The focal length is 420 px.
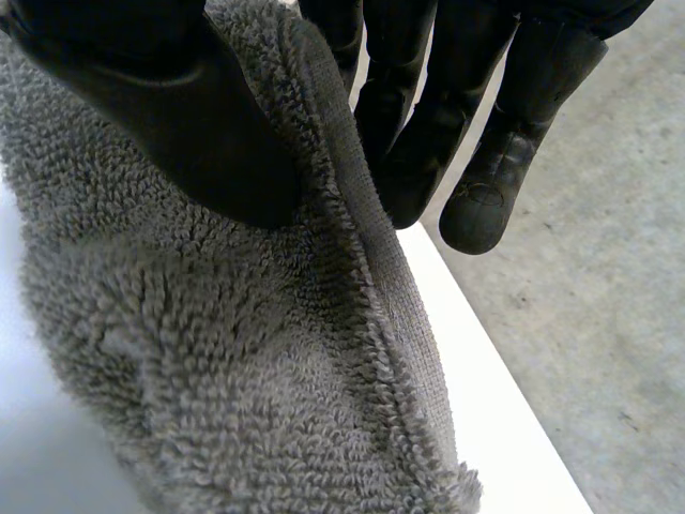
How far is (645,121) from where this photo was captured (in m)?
0.57

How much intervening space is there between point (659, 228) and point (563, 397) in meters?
0.27

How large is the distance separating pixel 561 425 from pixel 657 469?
117 mm

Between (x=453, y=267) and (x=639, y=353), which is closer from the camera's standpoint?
(x=639, y=353)

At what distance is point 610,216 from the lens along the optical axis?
59.1 cm

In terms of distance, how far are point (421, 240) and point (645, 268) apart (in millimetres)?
315

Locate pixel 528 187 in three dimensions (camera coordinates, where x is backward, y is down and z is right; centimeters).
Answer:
(-65.4, -10.2, 29.5)

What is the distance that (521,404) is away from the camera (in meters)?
0.62

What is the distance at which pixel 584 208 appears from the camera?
609 millimetres

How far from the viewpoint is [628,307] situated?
0.57 m

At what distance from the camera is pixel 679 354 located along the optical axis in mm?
543

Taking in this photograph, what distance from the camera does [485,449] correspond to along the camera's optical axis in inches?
18.87

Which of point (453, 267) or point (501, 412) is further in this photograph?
point (453, 267)

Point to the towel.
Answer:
[215, 354]

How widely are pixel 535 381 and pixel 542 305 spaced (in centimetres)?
11.6

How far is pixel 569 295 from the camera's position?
2.021ft

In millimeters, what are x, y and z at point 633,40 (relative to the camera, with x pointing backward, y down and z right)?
(-583, -298, 411)
